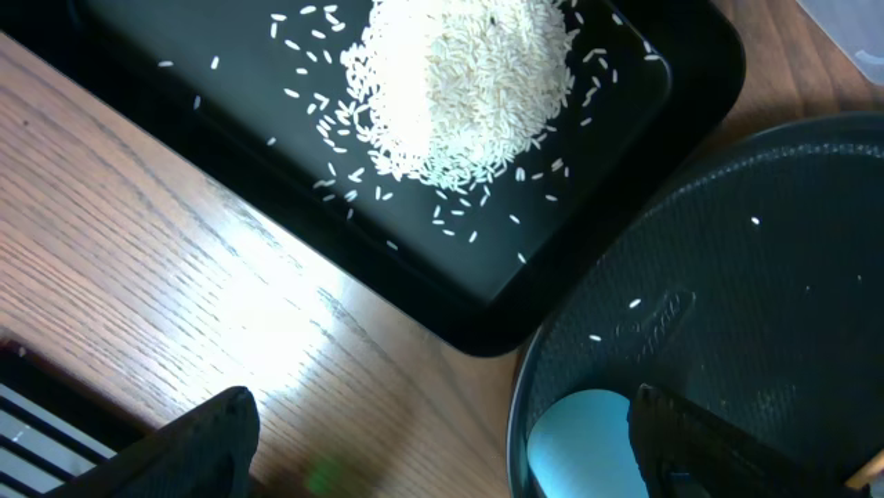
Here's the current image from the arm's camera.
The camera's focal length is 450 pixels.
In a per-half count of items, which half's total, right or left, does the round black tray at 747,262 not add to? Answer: left
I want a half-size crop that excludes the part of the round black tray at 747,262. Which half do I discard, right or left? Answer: right
